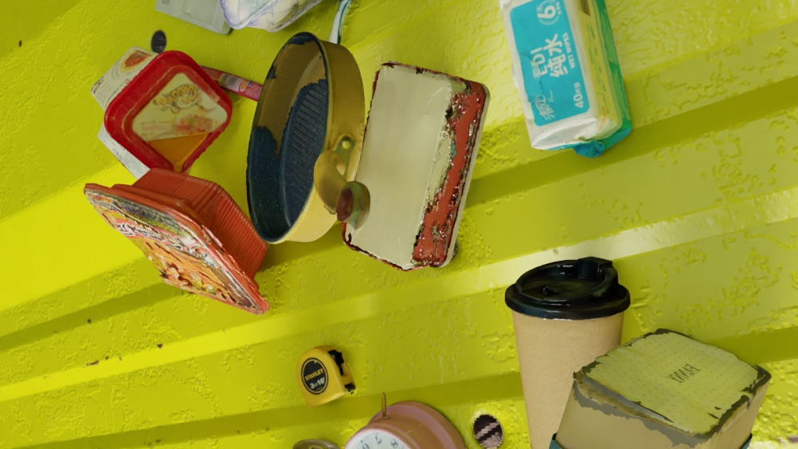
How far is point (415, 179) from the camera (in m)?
0.59
